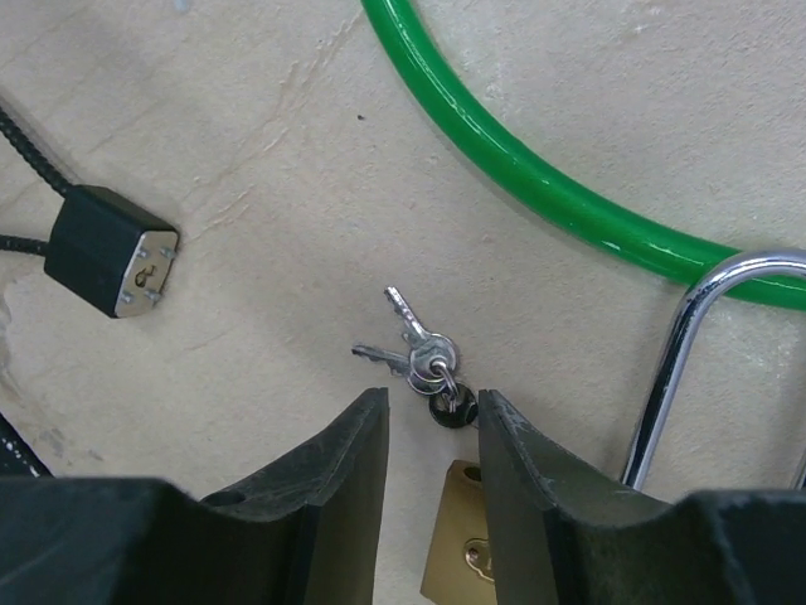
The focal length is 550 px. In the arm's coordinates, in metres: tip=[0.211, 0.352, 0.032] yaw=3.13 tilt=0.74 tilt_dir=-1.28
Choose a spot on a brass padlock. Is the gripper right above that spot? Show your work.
Brass padlock: pixel (460, 579)
Where the gripper would land: (447, 389)
Gap right in the image ~ 0.007 m
Gap up in the image ~ -0.056 m
Image right, in the arm's axes = (cos(yaw), sin(yaw)) = (cos(3.13), sin(3.13)) = (-1.000, 0.012)
Image up, in the arm's axes = (-sin(yaw), cos(yaw)) = (-0.012, -1.000)
Move = gap right * image right + gap up * image up = 0.007 * (-1.000, 0.012) + (-0.056) * (-0.012, -1.000) = (-0.006, 0.056) m
New position = tip + move = (0.211, 0.352) + (-0.006, 0.056) = (0.205, 0.408) m
Distance to move = sqrt((-0.006)**2 + 0.056**2) = 0.056 m
Lined up (within 0.02 m)? 0.056 >= 0.02, so no
